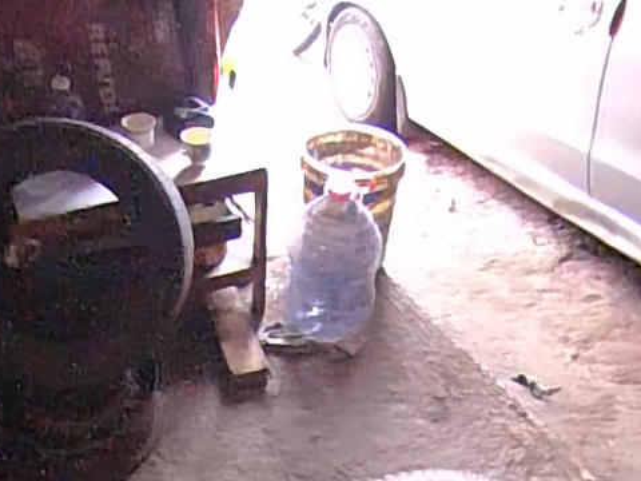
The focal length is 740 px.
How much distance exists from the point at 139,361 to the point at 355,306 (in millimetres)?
552

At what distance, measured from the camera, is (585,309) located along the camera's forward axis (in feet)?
7.19

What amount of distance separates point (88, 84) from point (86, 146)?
359 mm

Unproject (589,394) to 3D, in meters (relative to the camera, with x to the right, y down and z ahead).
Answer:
(0.687, 0.395, 1.946)

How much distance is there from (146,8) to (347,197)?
2.126 feet

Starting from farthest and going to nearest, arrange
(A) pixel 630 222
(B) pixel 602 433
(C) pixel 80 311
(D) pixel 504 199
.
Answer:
(D) pixel 504 199 > (A) pixel 630 222 > (B) pixel 602 433 > (C) pixel 80 311

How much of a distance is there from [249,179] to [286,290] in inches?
14.66

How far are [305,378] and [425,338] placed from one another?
33.8cm

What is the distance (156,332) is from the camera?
1708mm

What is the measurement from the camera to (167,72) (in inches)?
72.91

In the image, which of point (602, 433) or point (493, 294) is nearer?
point (602, 433)

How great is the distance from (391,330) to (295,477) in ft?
1.57

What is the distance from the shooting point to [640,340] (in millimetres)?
2089

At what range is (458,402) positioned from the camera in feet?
5.86

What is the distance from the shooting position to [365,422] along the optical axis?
174.1 centimetres

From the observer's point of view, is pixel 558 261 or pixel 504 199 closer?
pixel 558 261

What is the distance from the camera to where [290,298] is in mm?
2026

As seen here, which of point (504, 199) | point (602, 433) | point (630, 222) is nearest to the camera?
point (602, 433)

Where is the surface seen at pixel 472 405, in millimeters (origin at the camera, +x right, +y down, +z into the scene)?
(356, 389, 1777)

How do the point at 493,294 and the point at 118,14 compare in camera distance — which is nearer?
the point at 118,14

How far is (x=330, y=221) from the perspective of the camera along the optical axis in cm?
188.6

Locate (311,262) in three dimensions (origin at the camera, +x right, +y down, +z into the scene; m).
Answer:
(-0.023, 0.058, 1.966)

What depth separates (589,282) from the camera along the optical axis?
226.8 cm
